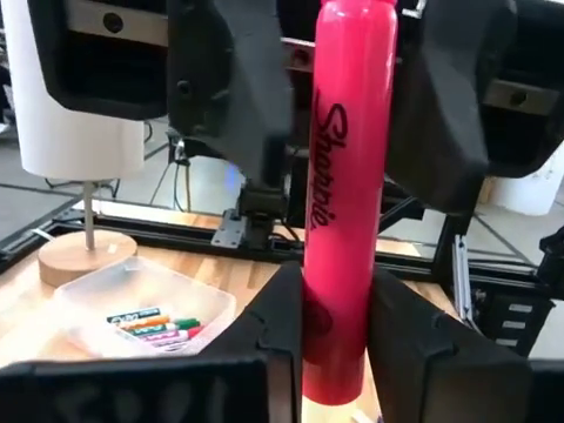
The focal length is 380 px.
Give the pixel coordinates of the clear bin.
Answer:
(147, 311)

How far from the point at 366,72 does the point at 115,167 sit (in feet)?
1.68

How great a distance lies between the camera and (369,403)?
1.418 feet

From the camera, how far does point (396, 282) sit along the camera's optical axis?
0.09 m

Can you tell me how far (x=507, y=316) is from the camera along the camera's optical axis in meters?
0.71

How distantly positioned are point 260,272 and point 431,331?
61.6 centimetres

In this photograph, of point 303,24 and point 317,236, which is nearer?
point 317,236

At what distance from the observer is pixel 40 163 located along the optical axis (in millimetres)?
502

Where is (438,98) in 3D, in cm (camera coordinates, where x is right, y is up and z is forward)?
(2.9, 2.1, 6.9)

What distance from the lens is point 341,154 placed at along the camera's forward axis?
0.08 metres

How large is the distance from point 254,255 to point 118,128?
0.32 metres

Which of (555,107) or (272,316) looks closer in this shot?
(272,316)

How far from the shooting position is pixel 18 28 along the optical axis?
1.451ft

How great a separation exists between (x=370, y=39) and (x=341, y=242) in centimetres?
4.1

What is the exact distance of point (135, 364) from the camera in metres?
0.04

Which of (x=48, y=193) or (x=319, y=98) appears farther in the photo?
(x=48, y=193)

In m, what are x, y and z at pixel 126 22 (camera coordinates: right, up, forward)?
(-0.050, 0.061, 0.126)

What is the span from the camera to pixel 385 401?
7.7cm
